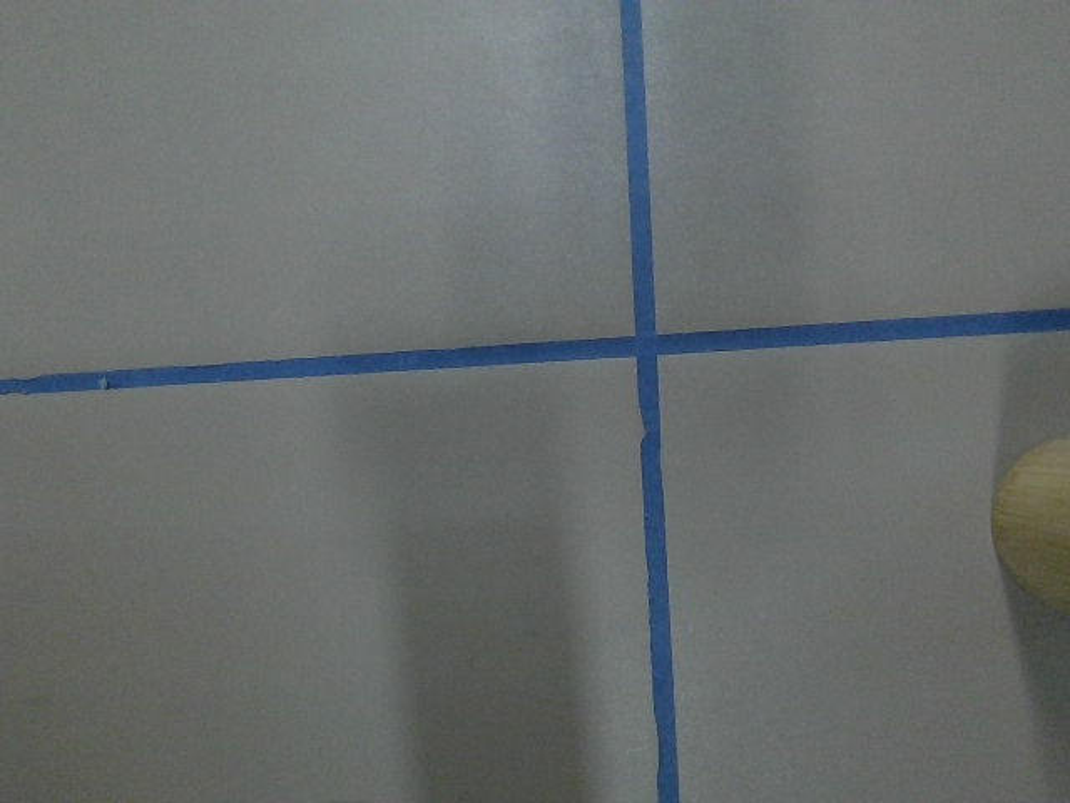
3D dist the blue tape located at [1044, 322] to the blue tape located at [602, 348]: 20.3 centimeters
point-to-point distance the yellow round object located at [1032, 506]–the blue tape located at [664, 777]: 20.7 centimeters
